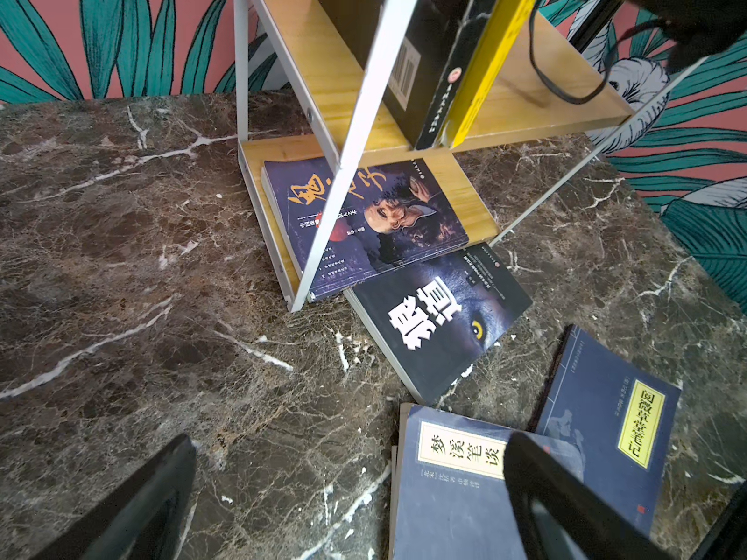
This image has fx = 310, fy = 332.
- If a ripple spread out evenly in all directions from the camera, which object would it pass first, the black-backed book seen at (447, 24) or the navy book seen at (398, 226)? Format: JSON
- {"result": "the black-backed book"}
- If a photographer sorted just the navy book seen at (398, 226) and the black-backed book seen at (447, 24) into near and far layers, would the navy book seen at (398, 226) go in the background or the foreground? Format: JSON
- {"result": "the background"}
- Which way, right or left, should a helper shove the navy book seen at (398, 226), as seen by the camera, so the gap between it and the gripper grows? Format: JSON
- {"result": "right"}
